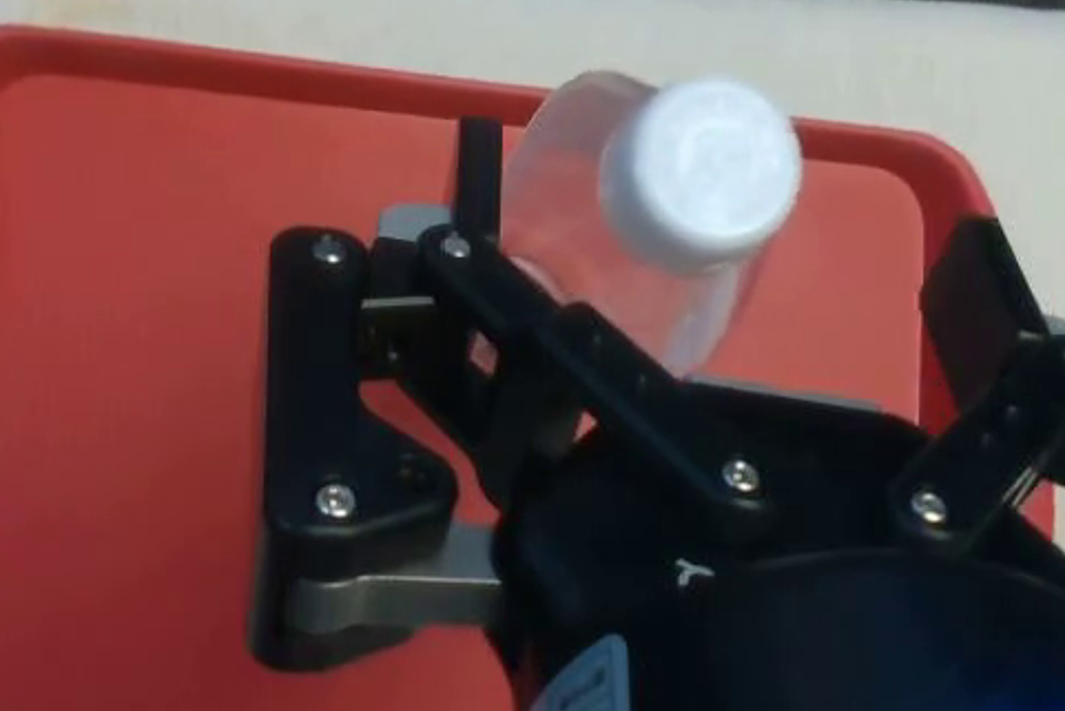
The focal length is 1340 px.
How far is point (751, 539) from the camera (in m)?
0.148
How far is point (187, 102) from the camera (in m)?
0.442
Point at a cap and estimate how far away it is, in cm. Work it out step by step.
Pixel: (700, 169)
Edges: (629, 248), (772, 105)
Size in pixels = √((772 - 629)² + (248 - 105)²) = 202 px
Physical size ≈ 3.6 cm
Depth = focal length × physical size / size in pixels = 1340 × 3.6 / 202 = 23.9 cm
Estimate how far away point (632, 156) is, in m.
0.236
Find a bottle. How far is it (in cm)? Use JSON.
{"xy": [647, 196], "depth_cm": 23.4}
